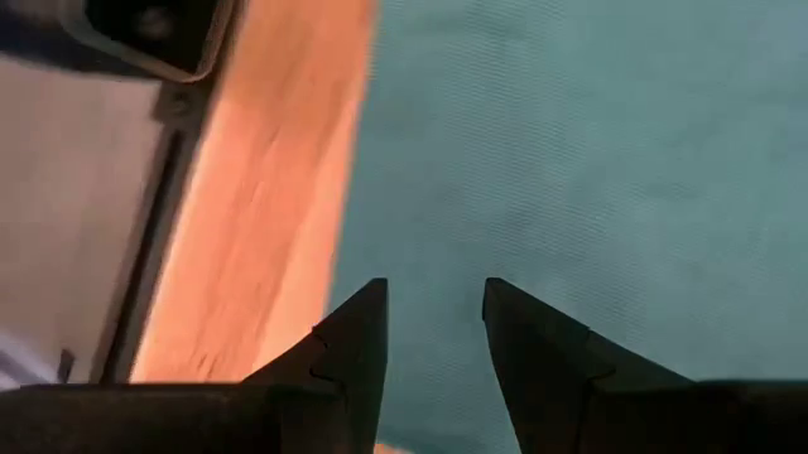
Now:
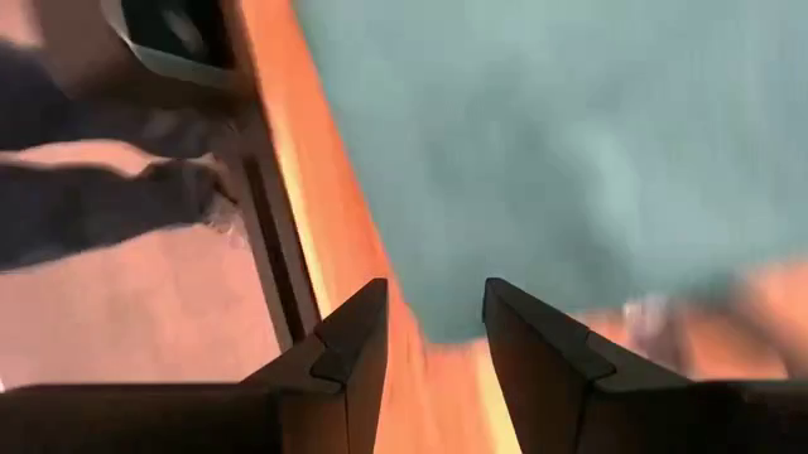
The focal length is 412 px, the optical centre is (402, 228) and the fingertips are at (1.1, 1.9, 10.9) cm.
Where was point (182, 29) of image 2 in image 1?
[155, 18]
